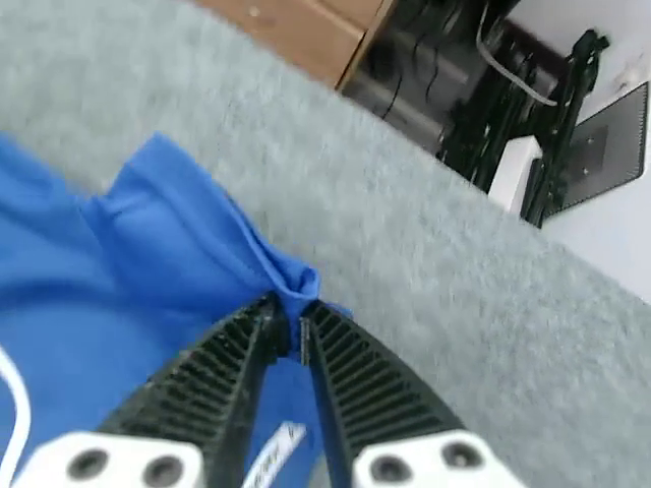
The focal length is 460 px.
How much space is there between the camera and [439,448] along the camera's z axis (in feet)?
0.247

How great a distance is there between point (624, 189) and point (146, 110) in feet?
2.236

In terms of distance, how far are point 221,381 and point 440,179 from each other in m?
0.228

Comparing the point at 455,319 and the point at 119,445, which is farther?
the point at 455,319

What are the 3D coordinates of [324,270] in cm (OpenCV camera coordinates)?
(0.3, 1.8, 25.0)

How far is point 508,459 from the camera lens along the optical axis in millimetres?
244

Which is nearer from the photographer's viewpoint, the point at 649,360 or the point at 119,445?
the point at 119,445

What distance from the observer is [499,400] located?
0.253 meters

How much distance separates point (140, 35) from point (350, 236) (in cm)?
16.8

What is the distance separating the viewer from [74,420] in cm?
18.3

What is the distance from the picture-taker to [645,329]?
294 millimetres

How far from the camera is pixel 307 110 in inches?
11.05

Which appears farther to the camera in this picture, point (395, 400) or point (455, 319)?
point (455, 319)

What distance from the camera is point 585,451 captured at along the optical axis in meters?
0.257

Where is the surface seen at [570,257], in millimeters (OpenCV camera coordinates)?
(160, 13, 297)

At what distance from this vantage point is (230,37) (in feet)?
0.935

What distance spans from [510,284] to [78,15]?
0.294m
